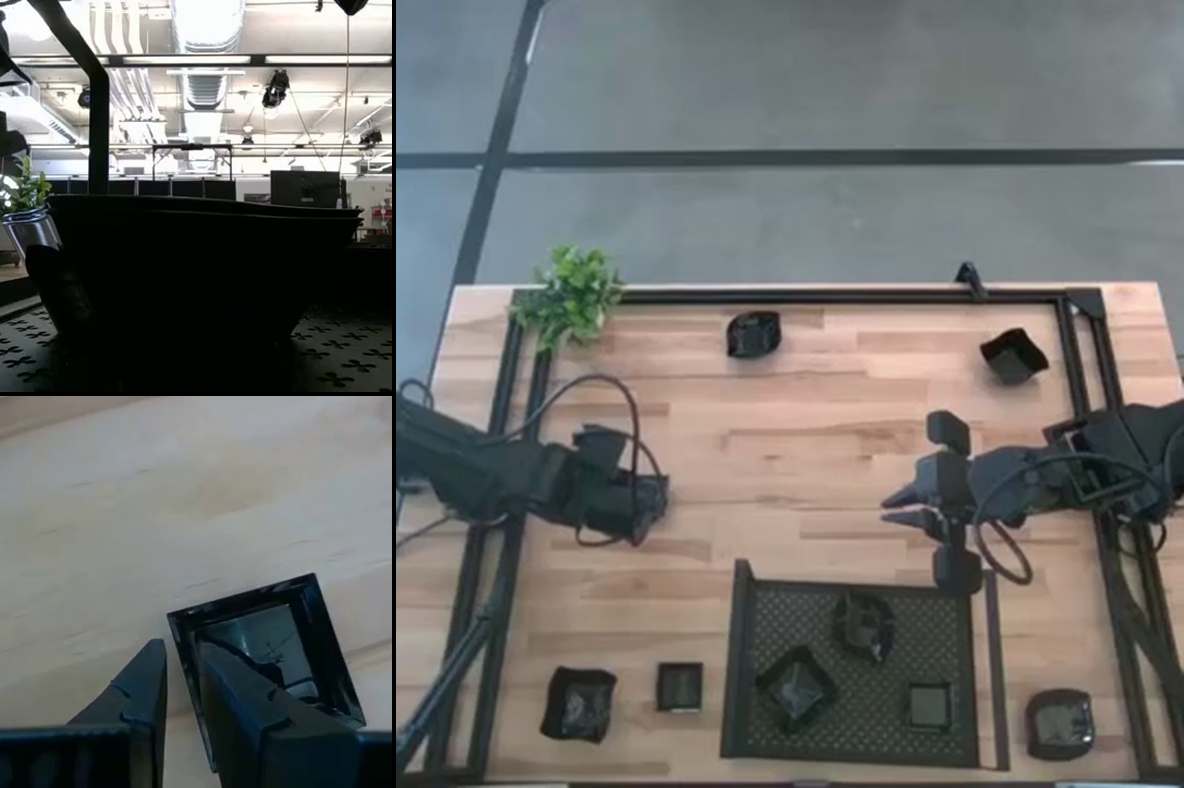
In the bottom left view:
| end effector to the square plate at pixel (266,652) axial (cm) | 3 |
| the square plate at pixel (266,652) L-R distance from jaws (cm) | right: 4 |
